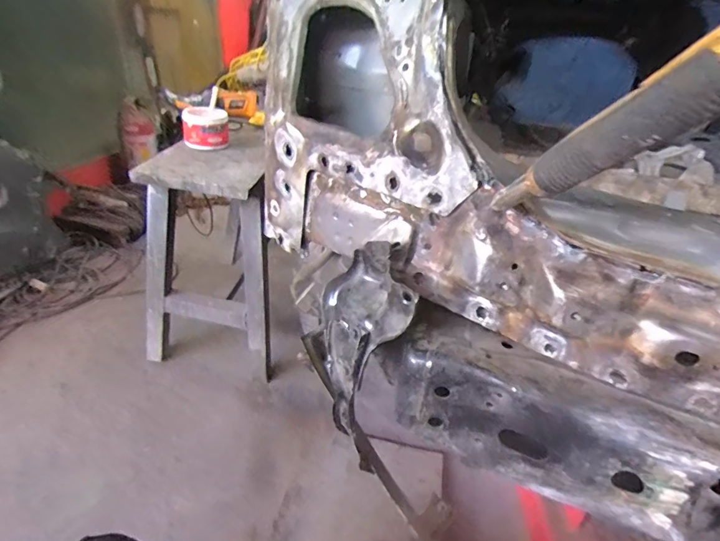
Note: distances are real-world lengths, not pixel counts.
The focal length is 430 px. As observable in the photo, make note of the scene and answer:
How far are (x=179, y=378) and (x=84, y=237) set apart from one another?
800 millimetres

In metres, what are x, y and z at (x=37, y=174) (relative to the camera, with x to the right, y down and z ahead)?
(-1.101, -0.326, 1.464)

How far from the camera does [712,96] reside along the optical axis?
15.8 centimetres

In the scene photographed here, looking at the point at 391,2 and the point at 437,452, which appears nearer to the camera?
the point at 391,2

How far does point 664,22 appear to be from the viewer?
4.259 ft

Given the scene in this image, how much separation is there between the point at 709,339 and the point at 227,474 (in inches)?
38.45

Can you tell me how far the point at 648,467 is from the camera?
0.34 m

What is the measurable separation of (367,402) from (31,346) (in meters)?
1.00

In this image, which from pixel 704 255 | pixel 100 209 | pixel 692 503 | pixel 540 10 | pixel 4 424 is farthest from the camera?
pixel 100 209

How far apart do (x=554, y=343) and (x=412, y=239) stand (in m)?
0.15

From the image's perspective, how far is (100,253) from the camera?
64.28 inches

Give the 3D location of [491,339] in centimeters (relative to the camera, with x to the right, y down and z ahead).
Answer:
(12.7, 6.7, 41.6)

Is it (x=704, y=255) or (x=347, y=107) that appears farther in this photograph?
(x=347, y=107)

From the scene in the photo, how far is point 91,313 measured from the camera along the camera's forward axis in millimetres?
1373

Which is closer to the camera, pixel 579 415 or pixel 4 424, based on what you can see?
pixel 579 415

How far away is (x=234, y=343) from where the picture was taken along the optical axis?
133.7 cm

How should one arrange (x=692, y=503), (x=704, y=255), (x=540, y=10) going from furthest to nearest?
(x=540, y=10), (x=692, y=503), (x=704, y=255)

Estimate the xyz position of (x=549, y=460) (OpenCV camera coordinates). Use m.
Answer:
(0.164, 0.165, 0.372)

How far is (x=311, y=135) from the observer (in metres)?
0.44

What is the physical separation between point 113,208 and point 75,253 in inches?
8.70

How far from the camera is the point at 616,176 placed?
518 mm

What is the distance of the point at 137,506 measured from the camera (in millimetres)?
908

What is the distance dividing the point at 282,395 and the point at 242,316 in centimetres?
26.4
